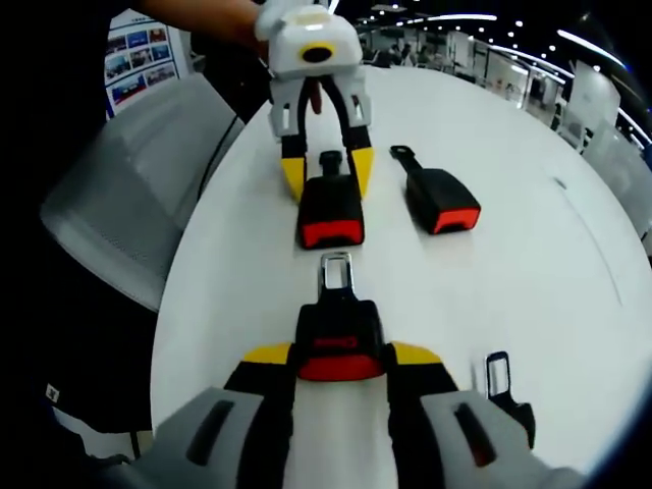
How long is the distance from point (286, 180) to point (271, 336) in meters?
0.175

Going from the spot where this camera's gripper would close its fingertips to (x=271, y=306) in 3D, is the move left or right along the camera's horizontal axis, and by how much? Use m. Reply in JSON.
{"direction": "left", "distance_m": 0.049}

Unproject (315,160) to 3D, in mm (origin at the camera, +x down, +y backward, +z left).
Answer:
(-116, -260, 23)

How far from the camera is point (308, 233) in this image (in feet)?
0.513

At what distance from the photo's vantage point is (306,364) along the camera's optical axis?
103 millimetres

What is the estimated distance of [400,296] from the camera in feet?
0.472

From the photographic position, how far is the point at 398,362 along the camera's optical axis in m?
0.083

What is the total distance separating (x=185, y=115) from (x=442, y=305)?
0.485 m

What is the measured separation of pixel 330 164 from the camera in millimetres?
231

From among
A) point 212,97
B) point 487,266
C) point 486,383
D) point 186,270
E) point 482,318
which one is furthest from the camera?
point 212,97

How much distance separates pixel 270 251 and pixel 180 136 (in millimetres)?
321

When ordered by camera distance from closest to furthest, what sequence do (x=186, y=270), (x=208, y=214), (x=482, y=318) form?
(x=482, y=318) → (x=186, y=270) → (x=208, y=214)

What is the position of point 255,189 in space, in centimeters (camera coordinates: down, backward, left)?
(-7.1, -23.5, 9.2)

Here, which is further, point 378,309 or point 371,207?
point 371,207

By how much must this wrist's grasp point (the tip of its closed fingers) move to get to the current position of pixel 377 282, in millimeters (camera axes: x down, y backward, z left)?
(-38, -27, -28)

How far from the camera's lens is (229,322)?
0.470ft

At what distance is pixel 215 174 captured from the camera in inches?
10.91

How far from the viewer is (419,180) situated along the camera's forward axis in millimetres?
177

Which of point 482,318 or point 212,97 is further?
point 212,97

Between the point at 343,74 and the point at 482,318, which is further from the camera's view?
the point at 343,74

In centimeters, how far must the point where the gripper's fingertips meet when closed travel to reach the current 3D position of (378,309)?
3.7

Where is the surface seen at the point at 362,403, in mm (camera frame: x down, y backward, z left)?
(92, -104, -17)

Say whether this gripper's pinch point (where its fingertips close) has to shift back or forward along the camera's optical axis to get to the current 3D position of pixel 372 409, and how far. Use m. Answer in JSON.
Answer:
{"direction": "back", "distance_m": 0.024}

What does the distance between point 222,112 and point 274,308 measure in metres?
0.451

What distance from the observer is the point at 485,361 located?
106mm

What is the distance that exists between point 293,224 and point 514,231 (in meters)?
0.228

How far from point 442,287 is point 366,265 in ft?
0.201
